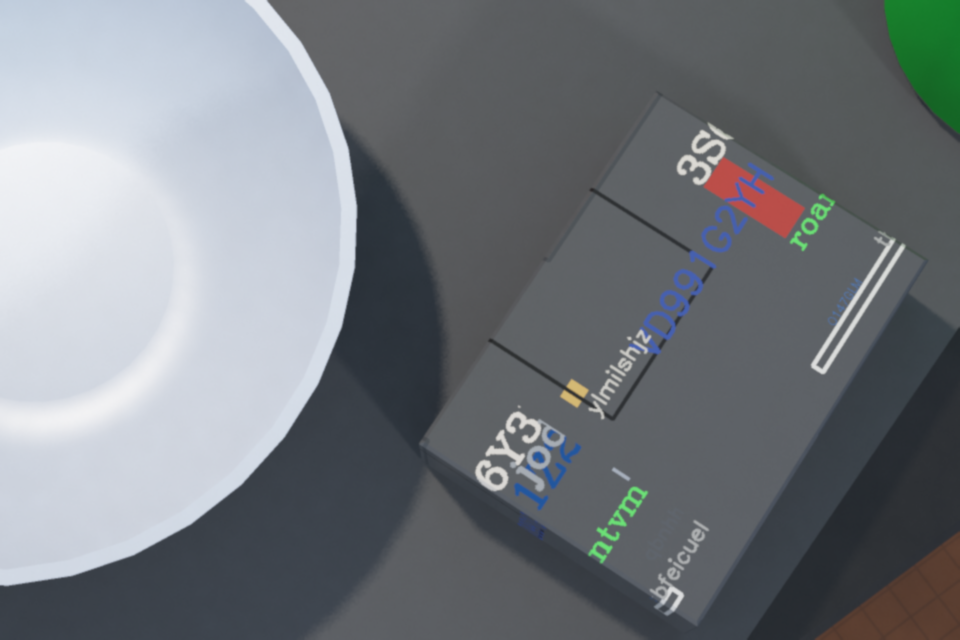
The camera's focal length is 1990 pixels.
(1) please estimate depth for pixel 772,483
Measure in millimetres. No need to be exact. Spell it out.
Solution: three hundred ninety millimetres
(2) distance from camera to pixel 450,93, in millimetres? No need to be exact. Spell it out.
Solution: four hundred thirty-five millimetres
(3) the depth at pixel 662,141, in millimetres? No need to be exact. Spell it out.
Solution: four hundred five millimetres
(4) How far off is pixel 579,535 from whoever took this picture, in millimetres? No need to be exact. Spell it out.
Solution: three hundred eighty-eight millimetres
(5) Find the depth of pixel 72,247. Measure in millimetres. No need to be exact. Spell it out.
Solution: four hundred twenty-three millimetres
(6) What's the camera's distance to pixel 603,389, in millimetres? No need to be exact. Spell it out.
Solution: three hundred ninety-four millimetres
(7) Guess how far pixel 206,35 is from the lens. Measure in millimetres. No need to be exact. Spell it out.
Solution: four hundred thirteen millimetres
